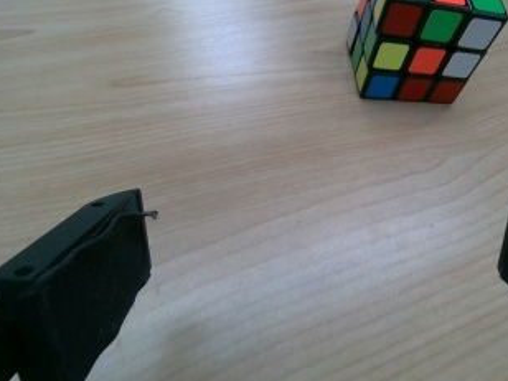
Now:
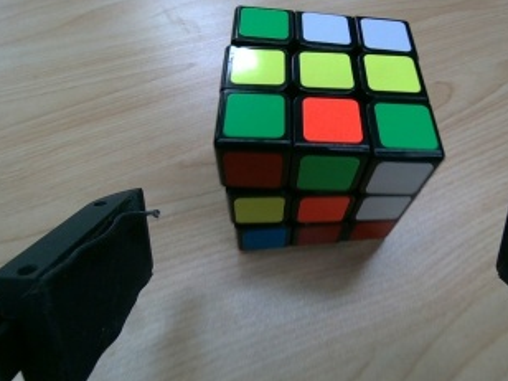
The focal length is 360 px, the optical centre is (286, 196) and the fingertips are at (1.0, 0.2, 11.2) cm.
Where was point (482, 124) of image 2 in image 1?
out of view
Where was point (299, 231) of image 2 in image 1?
[404, 82]
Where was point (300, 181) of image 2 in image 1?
[423, 32]
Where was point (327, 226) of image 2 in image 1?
[423, 80]
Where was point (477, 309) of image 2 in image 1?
out of view
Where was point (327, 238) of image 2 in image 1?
[418, 94]
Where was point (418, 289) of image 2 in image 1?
[473, 131]
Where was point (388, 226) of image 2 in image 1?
[458, 88]
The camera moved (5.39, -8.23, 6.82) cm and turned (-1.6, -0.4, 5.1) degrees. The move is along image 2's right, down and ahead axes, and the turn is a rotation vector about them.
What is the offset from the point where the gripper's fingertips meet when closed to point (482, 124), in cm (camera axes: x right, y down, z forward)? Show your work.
Match in image 1: out of view, so can't triangulate
Depth ≈ 16.9 cm
Right of the camera = (x - centre x) × depth / focal length = (482 - 286) × 16.9 / 360 = 9.2 cm
Down from the camera = (y - centre y) × depth / focal length = (124 - 196) × 16.9 / 360 = -3.4 cm
From the fingertips = (right, down, depth) - fingertips = (9.2, -3.4, 16.9) - (1.0, 0.2, 11.2) = (8.2, -3.6, 5.7) cm
Between the fingers? no
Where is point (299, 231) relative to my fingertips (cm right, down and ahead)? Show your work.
Match in image 1: (404, 82)
Lens distortion: small
Corrected for the turn = (404, 82) rotated by (1.6, 0.4, -5.1) degrees = (397, 60)
Parallax in y = 60 - 231 = -171 px
Pixels from centre = 60 - 196 = -136 px
Depth = (focal length × move down - pixels from centre × move ahead) / parallax = (360 × (-8.23) - (-136) × 6.82) / (-171) = (-2962.8 - (-927.52)) / (-171) = -2035.28 / (-171) = 11.9 cm
Right of the camera = (x - centre x) × depth / focal length = (299 - 286) × 11.9 / 360 = 0.4 cm
Down from the camera = (y - centre y) × depth / focal length = (231 - 196) × 11.9 / 360 = 1.2 cm
From the fingertips = (right, down, depth) - fingertips = (0.4, 1.2, 11.9) - (1.0, 0.2, 11.2) = (-0.6, 1.0, 0.7) cm
Between the fingers? maybe
